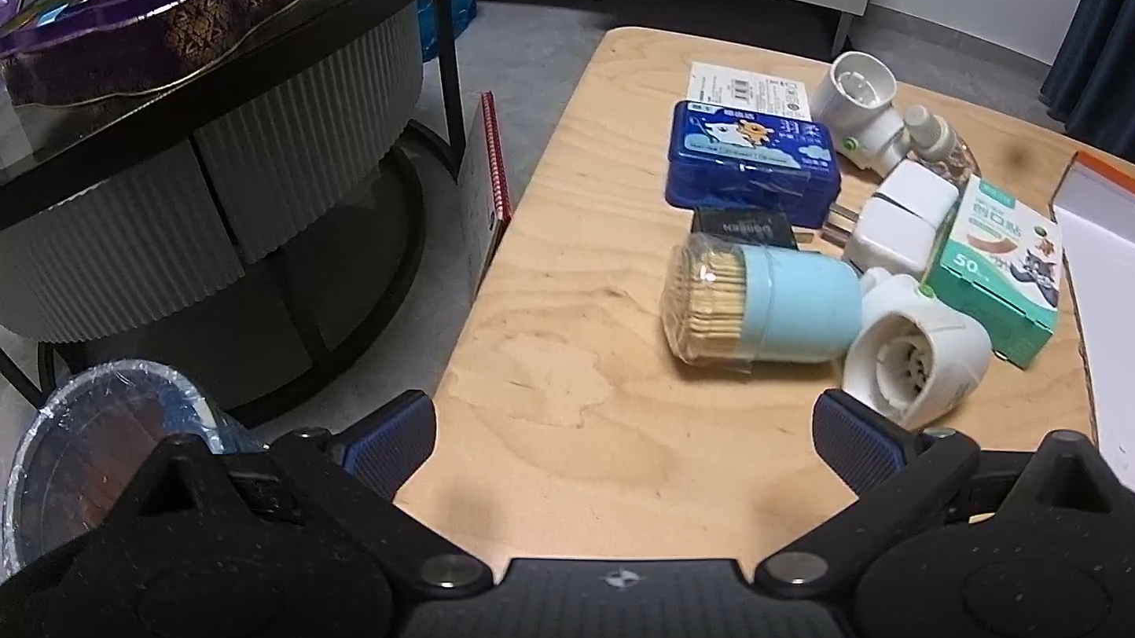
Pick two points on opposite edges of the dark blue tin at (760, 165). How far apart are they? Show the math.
True size: about 8.5 cm
Endpoints: (668, 151), (840, 178)
Apparent size = sqrt((840 - 668)^2 + (178 - 151)^2) = 174 px
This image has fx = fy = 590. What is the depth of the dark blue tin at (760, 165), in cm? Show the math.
Distance from the camera = focal length * true size / apparent size = 590 * 8.5 / 174 = 28.8 cm
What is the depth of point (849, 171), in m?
0.326
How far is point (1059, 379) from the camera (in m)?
0.231
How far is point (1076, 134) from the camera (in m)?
1.170
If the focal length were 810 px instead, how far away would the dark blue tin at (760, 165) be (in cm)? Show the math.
Distance from the camera = focal length * true size / apparent size = 810 * 8.5 / 174 = 39.6 cm
